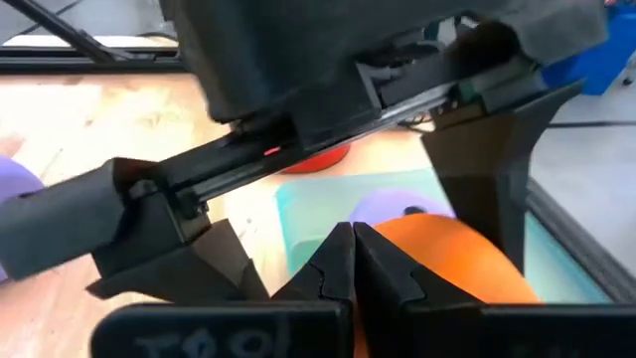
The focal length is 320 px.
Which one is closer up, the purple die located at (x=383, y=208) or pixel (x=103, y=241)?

Pixel (x=103, y=241)

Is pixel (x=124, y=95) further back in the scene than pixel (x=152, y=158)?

Yes

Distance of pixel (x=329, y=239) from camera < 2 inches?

No

